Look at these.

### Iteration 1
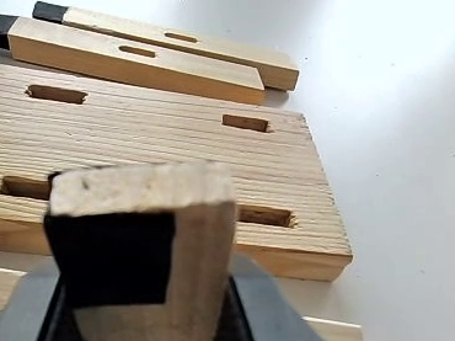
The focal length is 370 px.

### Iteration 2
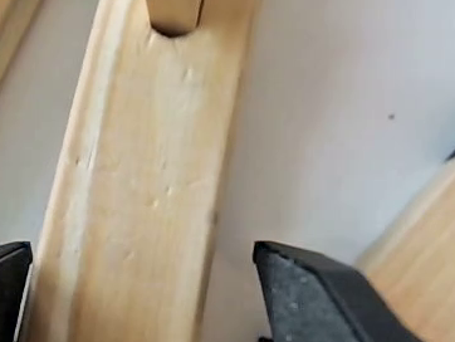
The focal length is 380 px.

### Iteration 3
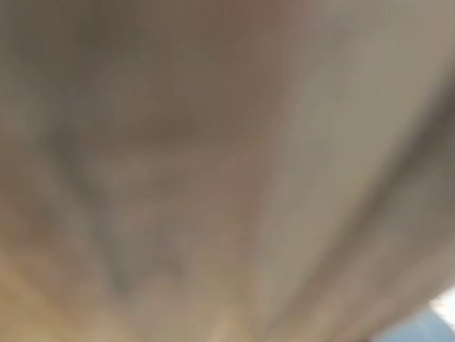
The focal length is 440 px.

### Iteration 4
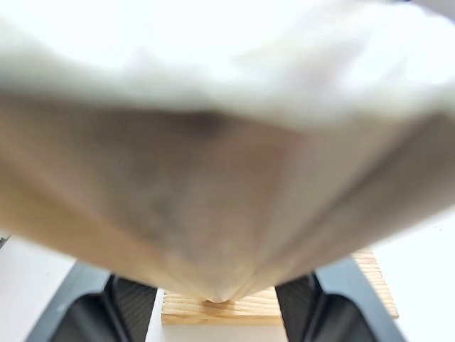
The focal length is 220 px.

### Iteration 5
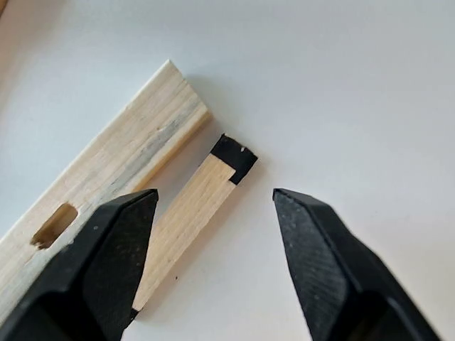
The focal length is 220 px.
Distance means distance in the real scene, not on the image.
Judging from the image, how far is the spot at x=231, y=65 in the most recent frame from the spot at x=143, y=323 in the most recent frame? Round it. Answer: It comes to 17 centimetres.
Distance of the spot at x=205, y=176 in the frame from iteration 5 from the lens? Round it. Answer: The depth is 13 centimetres.
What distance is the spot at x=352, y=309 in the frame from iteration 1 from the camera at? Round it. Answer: It's about 23 centimetres away.
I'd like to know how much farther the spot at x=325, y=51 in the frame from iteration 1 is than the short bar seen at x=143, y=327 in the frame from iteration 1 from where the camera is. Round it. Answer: 39 centimetres farther.
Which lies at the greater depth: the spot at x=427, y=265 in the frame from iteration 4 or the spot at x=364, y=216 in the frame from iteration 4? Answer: The spot at x=427, y=265 in the frame from iteration 4 lies farther out.
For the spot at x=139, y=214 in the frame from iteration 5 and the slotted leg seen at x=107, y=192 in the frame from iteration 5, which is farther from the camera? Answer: the slotted leg seen at x=107, y=192 in the frame from iteration 5
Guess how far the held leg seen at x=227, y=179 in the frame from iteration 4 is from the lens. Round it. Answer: Somewhere near 6 centimetres.
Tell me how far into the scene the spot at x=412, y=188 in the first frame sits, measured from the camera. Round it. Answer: 33 centimetres or so.
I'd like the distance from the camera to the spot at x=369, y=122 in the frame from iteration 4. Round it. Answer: The depth is 7 centimetres.
